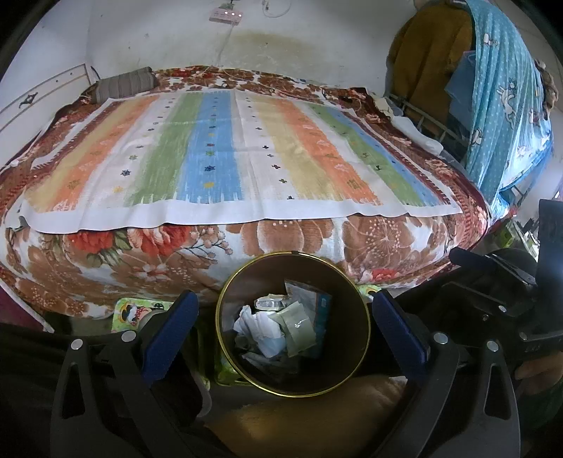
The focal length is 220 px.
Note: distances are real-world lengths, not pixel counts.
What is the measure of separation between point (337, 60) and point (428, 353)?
159.3cm

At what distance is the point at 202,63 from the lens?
3.119 feet

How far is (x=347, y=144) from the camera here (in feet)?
2.232

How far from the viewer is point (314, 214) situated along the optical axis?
38.6 centimetres

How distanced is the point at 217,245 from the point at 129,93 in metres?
1.097

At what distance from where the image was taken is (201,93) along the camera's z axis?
80.1 centimetres

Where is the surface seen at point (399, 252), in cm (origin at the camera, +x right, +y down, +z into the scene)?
(27.3, 4.5, 46.5)

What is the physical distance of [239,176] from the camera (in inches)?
16.08

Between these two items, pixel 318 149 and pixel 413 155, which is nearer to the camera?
pixel 318 149

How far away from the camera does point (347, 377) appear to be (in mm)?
251

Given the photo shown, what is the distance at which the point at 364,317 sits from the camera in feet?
1.081

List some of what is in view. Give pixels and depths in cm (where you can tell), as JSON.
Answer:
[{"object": "striped cover", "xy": [225, 154], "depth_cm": 45.9}, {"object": "pale green wrapper", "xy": [297, 328], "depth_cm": 40.3}, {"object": "green printed packet", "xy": [131, 311], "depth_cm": 44.9}, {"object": "clear packet", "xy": [305, 292]}, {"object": "crumpled white paper", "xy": [257, 326], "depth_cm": 40.8}, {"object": "bed", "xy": [105, 260], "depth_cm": 27.6}]

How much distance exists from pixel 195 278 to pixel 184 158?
0.258m

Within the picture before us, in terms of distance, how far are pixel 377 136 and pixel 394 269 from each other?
67.6cm

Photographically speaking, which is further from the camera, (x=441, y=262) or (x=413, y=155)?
(x=413, y=155)

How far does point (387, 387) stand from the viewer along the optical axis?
0.934ft

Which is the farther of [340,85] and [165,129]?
[340,85]

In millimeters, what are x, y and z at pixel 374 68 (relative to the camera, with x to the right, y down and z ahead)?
(645, -1183, 1118)
